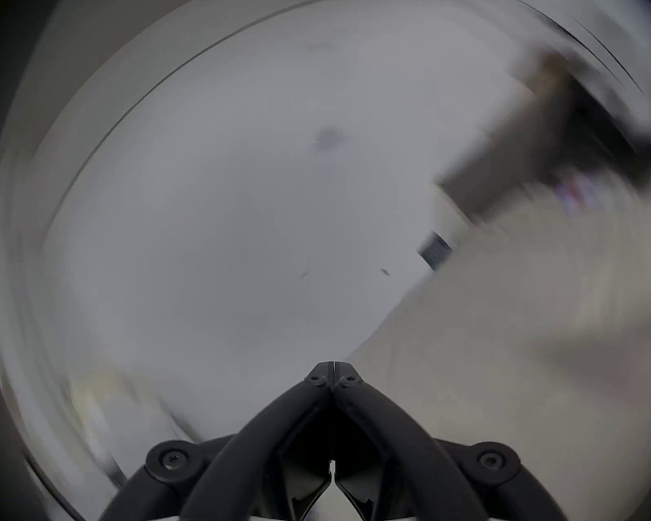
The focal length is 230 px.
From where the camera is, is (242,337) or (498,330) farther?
(242,337)

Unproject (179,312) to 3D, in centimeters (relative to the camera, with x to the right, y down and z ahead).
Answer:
(-89.0, 31.3, 120.7)

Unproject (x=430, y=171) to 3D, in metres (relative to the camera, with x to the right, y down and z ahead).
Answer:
(0.629, -0.539, 1.242)

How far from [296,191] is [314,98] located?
0.67 metres

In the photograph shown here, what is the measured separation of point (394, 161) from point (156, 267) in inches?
63.22

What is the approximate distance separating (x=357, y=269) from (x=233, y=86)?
1.56 m

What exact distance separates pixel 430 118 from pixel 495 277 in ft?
3.83

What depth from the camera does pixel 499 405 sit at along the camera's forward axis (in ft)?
0.98

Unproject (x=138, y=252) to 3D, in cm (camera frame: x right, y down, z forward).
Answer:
(-126.8, -5.6, 123.9)

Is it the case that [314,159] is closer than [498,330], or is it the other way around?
[498,330]

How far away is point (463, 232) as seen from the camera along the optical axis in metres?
1.22

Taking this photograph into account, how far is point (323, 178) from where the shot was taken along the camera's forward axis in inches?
49.00

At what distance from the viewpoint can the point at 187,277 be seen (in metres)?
1.22

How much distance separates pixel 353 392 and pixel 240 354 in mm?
1300

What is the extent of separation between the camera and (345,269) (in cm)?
120.8

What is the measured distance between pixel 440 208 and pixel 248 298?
1203 millimetres

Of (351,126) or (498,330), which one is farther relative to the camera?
(351,126)

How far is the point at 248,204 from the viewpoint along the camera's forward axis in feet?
4.07

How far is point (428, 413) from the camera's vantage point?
0.41 m

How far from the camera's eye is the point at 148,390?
979 millimetres

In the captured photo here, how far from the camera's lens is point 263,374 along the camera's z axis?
117.3cm
